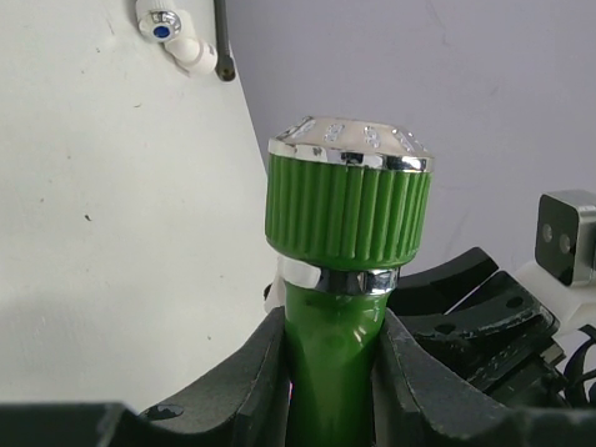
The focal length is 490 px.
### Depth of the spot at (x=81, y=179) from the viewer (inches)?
~13.7 inches.

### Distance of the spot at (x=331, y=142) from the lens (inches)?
~3.9 inches.

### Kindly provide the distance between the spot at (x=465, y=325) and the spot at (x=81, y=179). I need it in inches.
~10.7 inches.

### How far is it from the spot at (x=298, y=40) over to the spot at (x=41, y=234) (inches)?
~21.4 inches.

